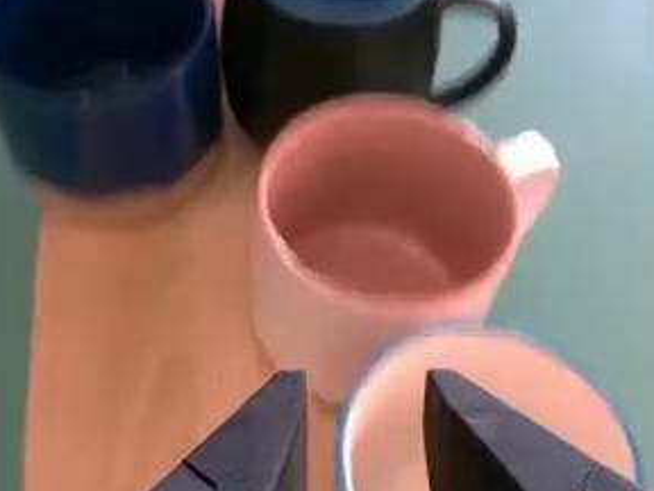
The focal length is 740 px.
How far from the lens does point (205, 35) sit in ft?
1.011

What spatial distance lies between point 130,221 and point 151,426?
10.7 cm

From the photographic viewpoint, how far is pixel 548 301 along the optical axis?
40.5 cm

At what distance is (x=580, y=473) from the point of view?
0.242 feet

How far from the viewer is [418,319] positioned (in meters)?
0.244

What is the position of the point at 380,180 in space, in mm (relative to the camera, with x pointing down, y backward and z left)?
(-28, -322, -23)

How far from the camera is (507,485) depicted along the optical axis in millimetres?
75

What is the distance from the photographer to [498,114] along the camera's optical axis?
0.487 m

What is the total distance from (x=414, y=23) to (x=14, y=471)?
265 mm

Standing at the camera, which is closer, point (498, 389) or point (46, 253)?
point (498, 389)

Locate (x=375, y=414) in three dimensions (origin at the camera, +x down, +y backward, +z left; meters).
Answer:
(0.051, -0.222, -0.015)

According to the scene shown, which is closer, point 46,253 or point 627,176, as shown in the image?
point 46,253

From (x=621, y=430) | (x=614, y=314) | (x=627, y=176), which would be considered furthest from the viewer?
(x=627, y=176)

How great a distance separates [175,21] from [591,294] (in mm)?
262

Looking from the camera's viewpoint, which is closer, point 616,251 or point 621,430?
point 621,430

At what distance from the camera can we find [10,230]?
1.340 ft

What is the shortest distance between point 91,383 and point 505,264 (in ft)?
0.592

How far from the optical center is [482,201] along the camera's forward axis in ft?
0.957

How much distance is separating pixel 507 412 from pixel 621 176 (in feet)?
1.342

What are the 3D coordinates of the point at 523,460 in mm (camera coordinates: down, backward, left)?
(23, -77, -21)

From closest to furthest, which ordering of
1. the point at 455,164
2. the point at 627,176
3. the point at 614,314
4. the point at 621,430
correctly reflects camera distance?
1. the point at 621,430
2. the point at 455,164
3. the point at 614,314
4. the point at 627,176

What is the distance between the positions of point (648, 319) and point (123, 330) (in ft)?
0.905

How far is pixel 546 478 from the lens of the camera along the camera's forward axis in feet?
0.238
